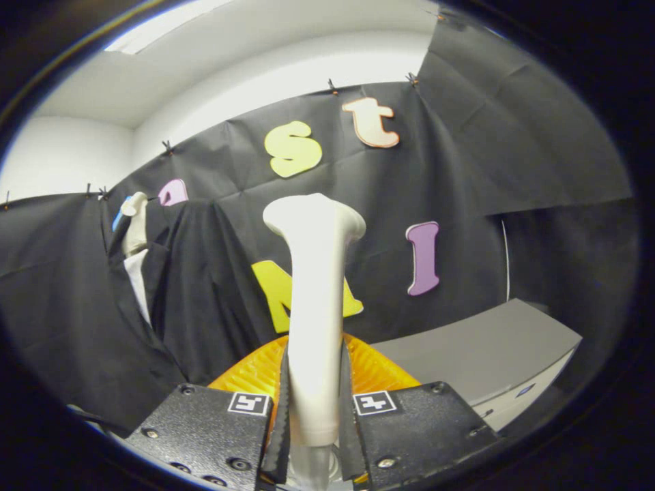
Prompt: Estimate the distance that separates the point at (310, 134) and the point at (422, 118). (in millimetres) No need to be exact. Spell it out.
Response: four hundred forty-nine millimetres

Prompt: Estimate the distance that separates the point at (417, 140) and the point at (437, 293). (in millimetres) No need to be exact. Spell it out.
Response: six hundred forty-nine millimetres

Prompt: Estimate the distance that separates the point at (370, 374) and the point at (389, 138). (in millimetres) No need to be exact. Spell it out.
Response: eight hundred fifteen millimetres

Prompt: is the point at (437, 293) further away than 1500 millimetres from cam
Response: no

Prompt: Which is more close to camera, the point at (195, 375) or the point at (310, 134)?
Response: the point at (195, 375)

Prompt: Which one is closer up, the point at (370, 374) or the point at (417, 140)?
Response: the point at (370, 374)

